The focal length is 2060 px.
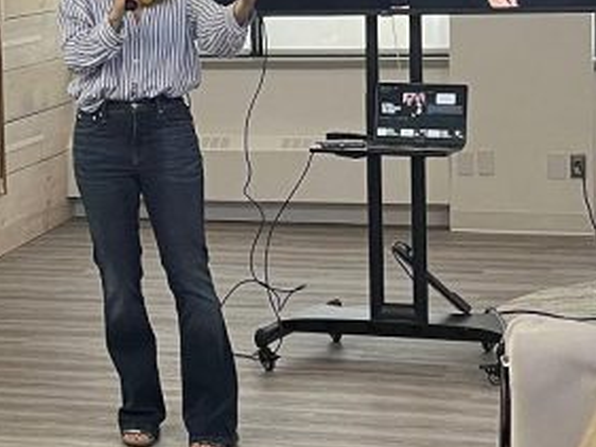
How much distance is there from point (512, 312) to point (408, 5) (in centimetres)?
131

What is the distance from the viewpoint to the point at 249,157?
10.1 meters

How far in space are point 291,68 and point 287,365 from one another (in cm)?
332

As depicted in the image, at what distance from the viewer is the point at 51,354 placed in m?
7.27

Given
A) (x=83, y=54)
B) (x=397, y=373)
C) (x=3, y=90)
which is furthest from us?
(x=3, y=90)

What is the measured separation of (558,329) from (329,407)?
350cm

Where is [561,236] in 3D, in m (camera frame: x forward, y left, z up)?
(9.65, -1.21, -0.06)

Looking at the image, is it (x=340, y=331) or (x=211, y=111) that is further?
(x=211, y=111)

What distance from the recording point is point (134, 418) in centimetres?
602

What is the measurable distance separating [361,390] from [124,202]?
1220 millimetres

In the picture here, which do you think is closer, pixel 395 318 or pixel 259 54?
pixel 395 318

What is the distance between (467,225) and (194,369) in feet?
13.5

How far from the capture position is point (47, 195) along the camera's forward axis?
9.97 meters

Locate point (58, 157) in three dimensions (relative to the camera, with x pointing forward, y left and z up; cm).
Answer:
(1010, 118, 32)

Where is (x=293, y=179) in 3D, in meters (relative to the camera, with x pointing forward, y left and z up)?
(10.11, 0.02, 0.22)

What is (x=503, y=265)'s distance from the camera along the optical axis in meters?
8.89

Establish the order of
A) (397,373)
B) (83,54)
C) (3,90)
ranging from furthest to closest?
1. (3,90)
2. (397,373)
3. (83,54)

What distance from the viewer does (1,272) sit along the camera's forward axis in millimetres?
8885

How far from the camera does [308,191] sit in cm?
1013

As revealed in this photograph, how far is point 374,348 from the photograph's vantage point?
731cm

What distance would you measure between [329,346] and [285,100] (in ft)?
9.78

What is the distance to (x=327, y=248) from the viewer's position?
373 inches

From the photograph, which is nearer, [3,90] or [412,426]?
[412,426]
